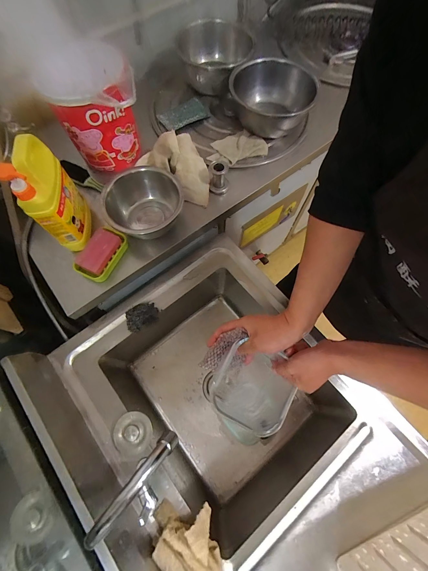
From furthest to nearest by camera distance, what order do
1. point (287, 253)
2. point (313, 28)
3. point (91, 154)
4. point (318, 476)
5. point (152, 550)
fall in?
1. point (287, 253)
2. point (313, 28)
3. point (91, 154)
4. point (318, 476)
5. point (152, 550)

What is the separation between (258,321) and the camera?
17.68 inches

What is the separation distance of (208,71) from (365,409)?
98.1cm

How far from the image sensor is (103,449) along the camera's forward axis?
54.7 centimetres

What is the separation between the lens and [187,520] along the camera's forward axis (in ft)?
1.689

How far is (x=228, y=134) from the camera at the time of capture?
808mm

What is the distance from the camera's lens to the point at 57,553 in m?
0.477

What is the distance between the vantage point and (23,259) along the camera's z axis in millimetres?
673

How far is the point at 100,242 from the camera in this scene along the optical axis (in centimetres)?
62.0

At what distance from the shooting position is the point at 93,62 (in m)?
0.665

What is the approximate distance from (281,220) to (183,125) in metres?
0.514

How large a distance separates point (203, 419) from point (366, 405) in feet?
1.551

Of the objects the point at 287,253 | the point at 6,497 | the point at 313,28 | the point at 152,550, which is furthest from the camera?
the point at 287,253

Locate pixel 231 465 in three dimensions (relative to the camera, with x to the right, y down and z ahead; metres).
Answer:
(0.054, 0.540, 0.770)

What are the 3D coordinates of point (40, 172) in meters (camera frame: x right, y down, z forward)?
(-0.333, -0.218, 0.495)

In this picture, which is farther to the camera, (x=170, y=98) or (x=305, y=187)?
(x=305, y=187)

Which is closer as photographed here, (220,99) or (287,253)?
(220,99)

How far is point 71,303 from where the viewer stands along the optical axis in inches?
23.65

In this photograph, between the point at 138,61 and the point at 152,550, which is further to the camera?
the point at 138,61

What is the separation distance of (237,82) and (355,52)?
1.535ft

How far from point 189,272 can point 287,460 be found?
601mm

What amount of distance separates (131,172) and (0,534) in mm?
1082

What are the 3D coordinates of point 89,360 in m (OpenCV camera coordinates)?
(-0.305, 0.182, 0.629)
